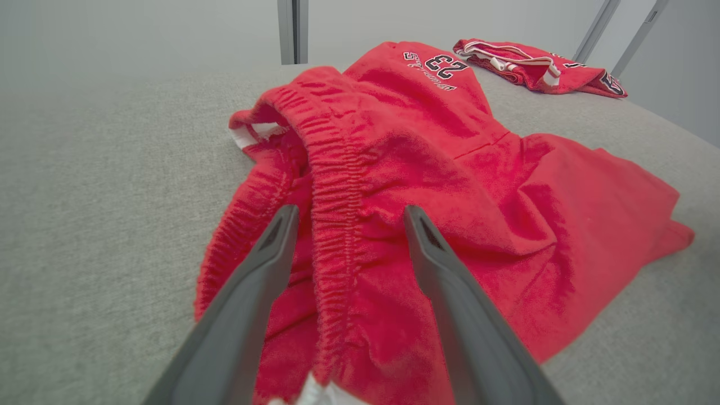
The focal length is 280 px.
distance from the waistband seen at (337, 224) to point (139, 95)? (in centimetres) -> approx. 26.6 cm
Quick one: depth of the waistband seen at (337, 224)? (in centimetres) -> approx. 11.4 cm
Can you estimate how far point (400, 240) is from point (440, 118)? (in centimetres) -> approx. 14.9 cm
Which one is less deep in the scene, point (608, 62) or point (440, 118)? -> point (440, 118)
Could you estimate how far point (489, 279) is from the camera? (in centimetres) -> approx. 13.1 cm
What distance is point (139, 95) from the camera at? (in centimetres) -> approx. 25.4 cm
What's the camera's distance to point (400, 240)? (in centimetres) -> approx. 12.1 cm
